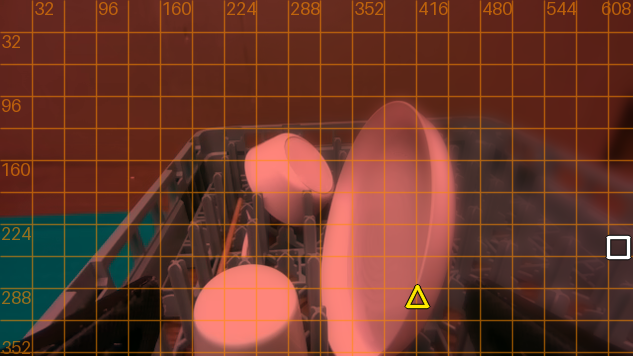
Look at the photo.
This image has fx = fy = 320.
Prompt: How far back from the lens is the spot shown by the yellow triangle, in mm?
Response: 148 mm.

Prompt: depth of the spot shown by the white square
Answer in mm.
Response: 285 mm.

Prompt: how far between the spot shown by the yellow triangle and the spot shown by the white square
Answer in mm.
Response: 264 mm.

